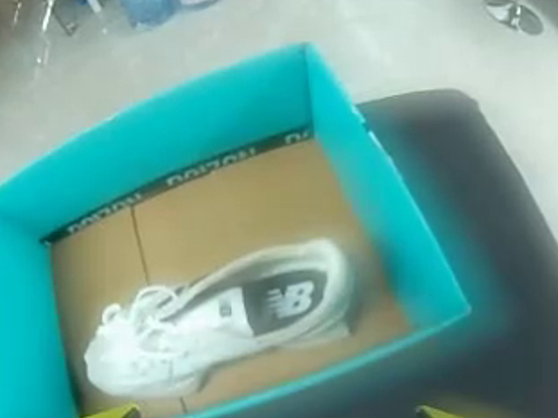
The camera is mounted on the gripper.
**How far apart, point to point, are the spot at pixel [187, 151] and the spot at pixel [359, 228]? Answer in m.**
Close to 0.21 meters.

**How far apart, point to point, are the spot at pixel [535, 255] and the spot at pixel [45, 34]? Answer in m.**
Close to 3.04 meters.

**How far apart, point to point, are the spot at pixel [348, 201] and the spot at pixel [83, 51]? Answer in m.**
Close to 2.22 meters.

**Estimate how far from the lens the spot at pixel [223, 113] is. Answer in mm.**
I'd say 392 millimeters.

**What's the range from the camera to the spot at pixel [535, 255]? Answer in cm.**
The spot at pixel [535, 255] sits about 38 centimeters away.

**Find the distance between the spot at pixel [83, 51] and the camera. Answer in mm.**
It's about 1962 millimeters away.

